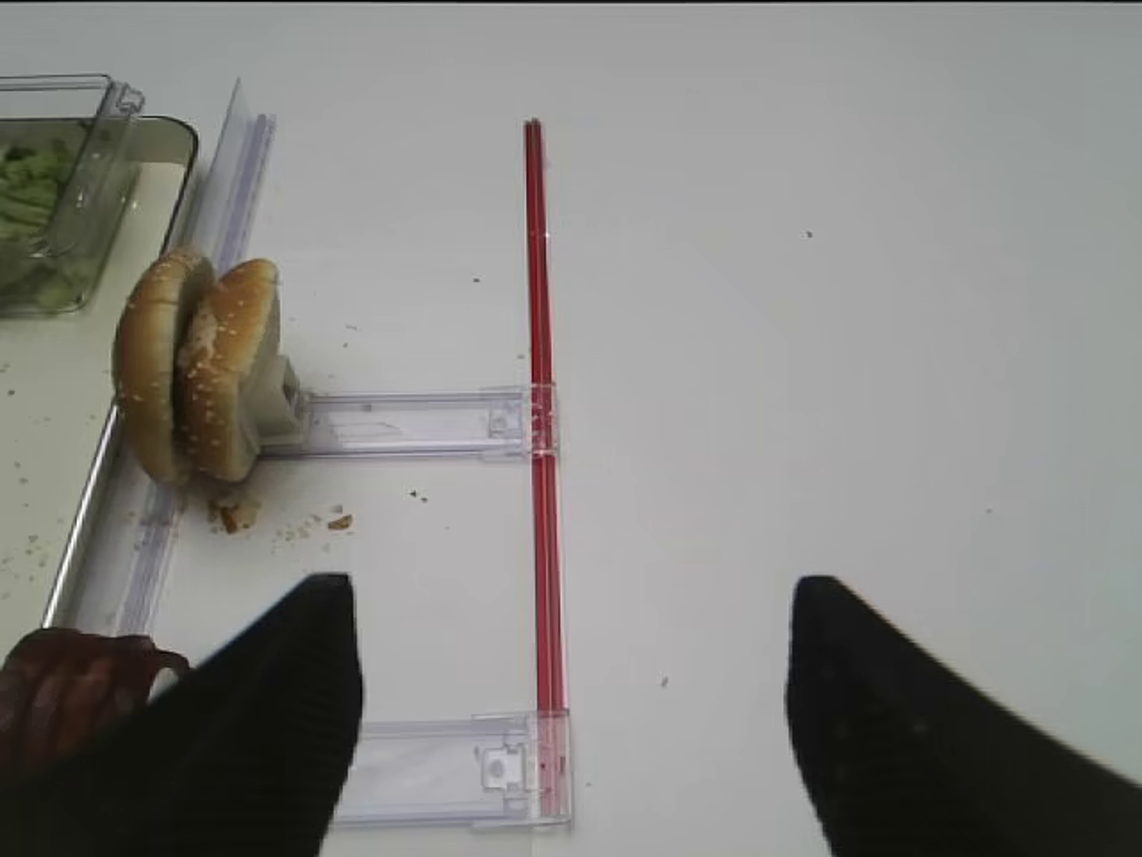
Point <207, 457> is 4.5 cm above the table.
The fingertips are 21.8 cm off the table.
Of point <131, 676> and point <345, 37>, point <345, 37> is lower.
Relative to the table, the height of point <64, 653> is 6.4 cm.
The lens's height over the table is 33.4 cm.
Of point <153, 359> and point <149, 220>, point <153, 359> is higher.
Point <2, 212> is 1.5 cm above the table.
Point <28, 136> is 1.7 cm above the table.
